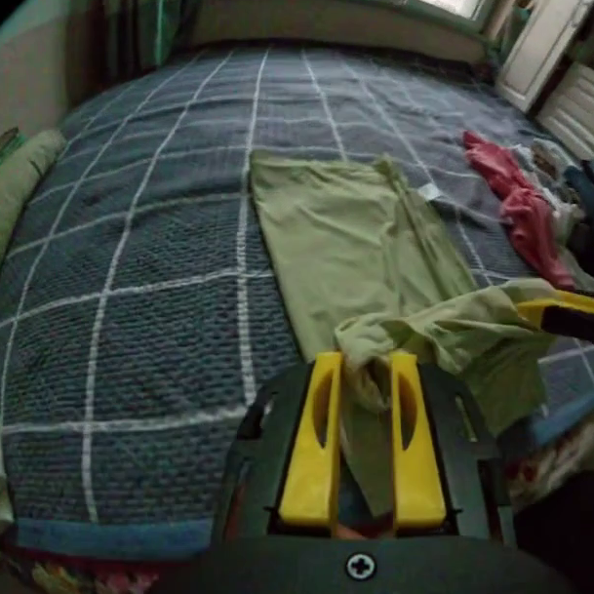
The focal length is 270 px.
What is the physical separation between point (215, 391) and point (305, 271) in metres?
0.189

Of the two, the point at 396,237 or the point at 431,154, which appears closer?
the point at 396,237

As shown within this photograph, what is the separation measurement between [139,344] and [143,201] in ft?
0.927

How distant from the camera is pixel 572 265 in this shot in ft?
1.407

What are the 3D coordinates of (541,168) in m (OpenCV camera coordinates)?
(0.863, -0.560, 0.712)

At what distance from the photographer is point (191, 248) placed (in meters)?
0.393

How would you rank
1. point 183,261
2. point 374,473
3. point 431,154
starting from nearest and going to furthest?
1. point 374,473
2. point 183,261
3. point 431,154

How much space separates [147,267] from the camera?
372mm

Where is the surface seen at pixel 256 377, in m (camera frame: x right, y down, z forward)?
(-0.046, 0.084, 0.285)

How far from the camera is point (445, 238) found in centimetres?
42.6

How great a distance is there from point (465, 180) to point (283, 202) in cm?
49.2

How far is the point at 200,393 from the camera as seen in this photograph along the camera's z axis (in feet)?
0.880

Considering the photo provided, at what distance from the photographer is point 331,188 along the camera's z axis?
48.4 centimetres

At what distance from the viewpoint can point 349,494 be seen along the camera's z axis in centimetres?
21.7

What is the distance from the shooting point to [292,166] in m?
0.504

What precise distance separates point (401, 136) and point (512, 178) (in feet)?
1.104

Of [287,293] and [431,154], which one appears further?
[431,154]

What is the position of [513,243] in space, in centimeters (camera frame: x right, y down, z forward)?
(46.3, -14.5, 47.8)

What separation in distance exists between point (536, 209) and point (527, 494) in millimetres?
565

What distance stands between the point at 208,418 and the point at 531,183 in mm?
910

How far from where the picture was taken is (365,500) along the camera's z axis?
21.1 cm

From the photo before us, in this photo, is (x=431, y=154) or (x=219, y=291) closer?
(x=219, y=291)

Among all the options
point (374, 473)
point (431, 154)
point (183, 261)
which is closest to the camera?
point (374, 473)
